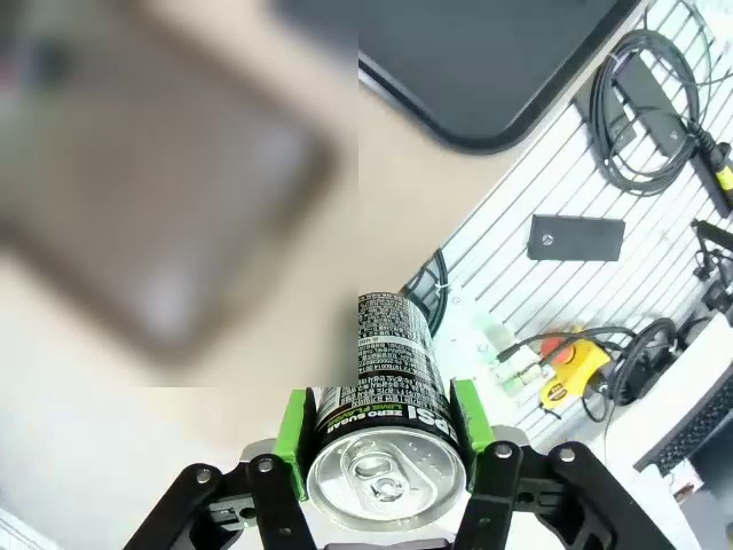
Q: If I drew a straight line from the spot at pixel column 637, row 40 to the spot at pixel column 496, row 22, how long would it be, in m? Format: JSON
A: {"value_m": 0.307}
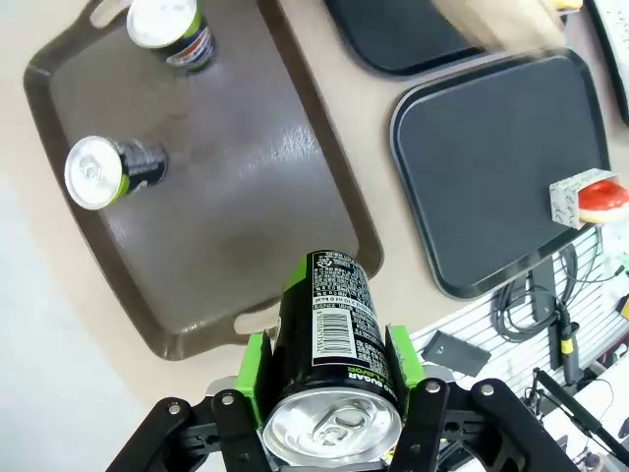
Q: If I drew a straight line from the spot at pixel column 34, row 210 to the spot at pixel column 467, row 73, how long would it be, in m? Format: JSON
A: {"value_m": 0.531}
